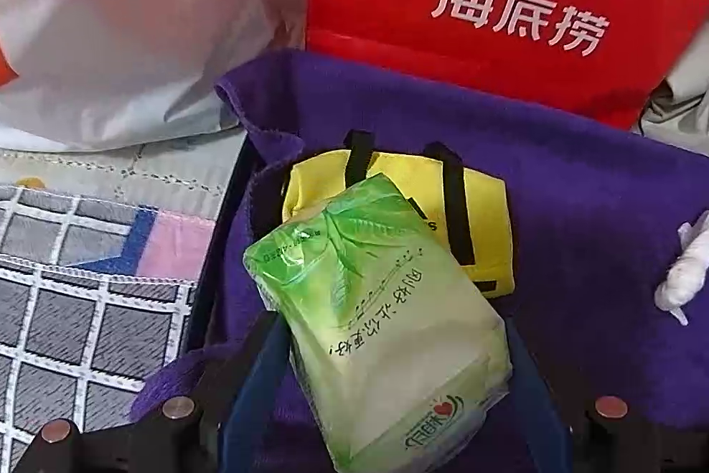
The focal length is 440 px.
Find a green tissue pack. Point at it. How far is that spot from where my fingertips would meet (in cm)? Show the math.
Where the fingertips would meet: pixel (392, 323), depth: about 13.1 cm
Green tissue pack: pixel (387, 328), depth: about 10.6 cm
Forward = object depth - fingertip depth = 10.6 - 13.1 = -2.5 cm
Right of the fingertips: about -0.1 cm
Down from the fingertips: about -0.5 cm
Straight-line distance = sqrt(forward^2 + right^2 + down^2) = sqrt((-2.5)^2 + (-0.1)^2 + (-0.5)^2) = 2.6 cm
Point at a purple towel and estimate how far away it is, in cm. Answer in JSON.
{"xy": [602, 227], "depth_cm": 25.1}
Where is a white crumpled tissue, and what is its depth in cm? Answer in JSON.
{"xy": [692, 265], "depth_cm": 20.9}
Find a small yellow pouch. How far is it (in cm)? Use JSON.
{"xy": [471, 213], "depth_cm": 20.8}
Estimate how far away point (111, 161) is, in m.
0.211
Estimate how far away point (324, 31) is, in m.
0.231
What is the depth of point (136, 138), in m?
0.201
